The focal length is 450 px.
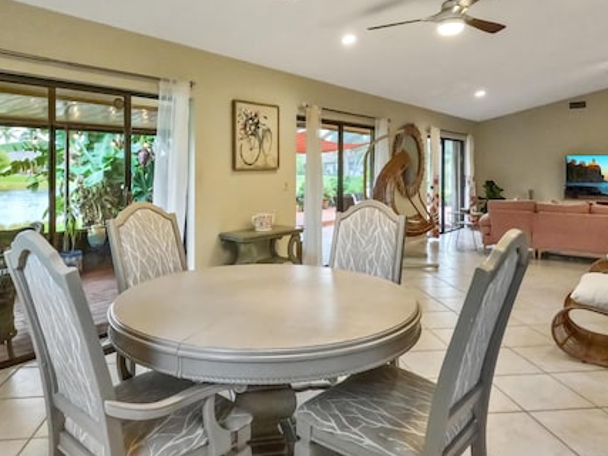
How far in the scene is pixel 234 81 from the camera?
4187mm

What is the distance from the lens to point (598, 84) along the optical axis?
8.75 metres

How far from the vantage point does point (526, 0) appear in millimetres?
3954

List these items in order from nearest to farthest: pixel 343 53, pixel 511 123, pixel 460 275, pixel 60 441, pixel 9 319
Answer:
pixel 60 441 → pixel 9 319 → pixel 343 53 → pixel 460 275 → pixel 511 123

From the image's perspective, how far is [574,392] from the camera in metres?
2.80

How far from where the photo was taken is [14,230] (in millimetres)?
2887

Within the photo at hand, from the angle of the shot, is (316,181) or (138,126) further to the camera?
(316,181)

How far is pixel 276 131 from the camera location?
4750 mm

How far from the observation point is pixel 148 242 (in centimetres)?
248

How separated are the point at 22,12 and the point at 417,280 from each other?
15.2 feet

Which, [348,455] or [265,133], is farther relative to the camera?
[265,133]

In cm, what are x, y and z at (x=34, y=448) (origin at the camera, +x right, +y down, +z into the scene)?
(-124, 100, 208)

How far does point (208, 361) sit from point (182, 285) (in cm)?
77

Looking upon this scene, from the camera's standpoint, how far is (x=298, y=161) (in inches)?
209

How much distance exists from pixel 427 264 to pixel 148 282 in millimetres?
4762

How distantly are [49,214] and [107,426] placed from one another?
7.51 feet

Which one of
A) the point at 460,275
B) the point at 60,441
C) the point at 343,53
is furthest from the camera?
the point at 460,275

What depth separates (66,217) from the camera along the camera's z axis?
3119 mm

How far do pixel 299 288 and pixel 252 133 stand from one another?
271 cm

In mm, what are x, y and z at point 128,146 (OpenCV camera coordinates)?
(-1392, -651, 3427)

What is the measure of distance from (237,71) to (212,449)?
356cm

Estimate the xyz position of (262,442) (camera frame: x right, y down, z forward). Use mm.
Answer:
(-194, 949, 2106)

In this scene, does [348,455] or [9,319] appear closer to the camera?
[348,455]
